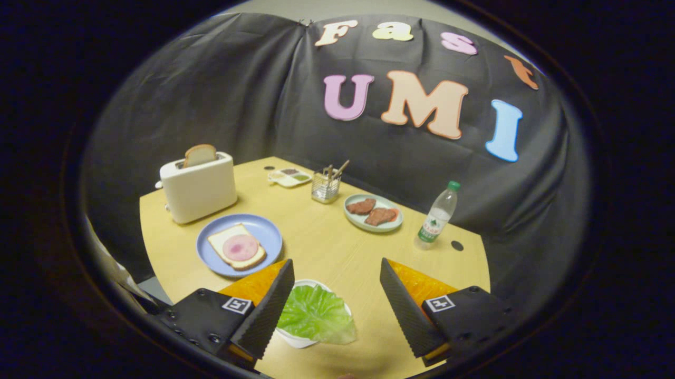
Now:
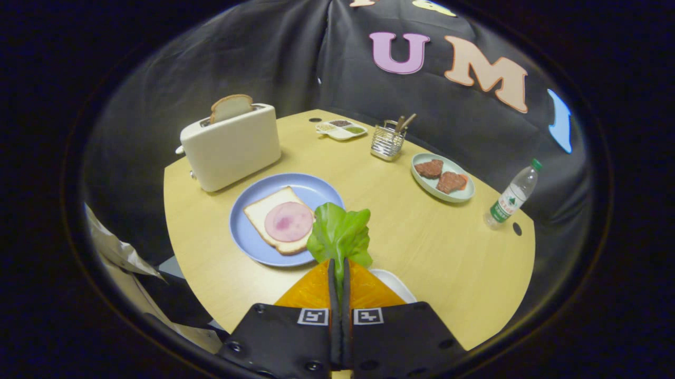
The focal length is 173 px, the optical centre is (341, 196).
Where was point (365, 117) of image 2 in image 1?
[313, 163]
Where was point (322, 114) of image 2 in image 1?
[276, 162]
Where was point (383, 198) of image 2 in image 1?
[316, 233]
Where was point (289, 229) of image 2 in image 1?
[240, 253]
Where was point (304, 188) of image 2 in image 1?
[252, 225]
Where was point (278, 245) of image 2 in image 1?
[232, 263]
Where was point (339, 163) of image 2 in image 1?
[283, 206]
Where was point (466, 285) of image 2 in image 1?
hidden
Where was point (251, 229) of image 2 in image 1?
[212, 251]
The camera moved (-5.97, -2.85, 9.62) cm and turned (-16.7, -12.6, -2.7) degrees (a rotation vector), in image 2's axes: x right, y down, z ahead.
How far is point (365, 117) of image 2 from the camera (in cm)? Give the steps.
In image 1: (313, 163)
Lens distortion: too large to triangulate
Estimated depth ≈ 81.0 cm
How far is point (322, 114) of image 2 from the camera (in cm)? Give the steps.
In image 1: (276, 162)
Lens distortion: too large to triangulate
Estimated depth ≈ 74.4 cm
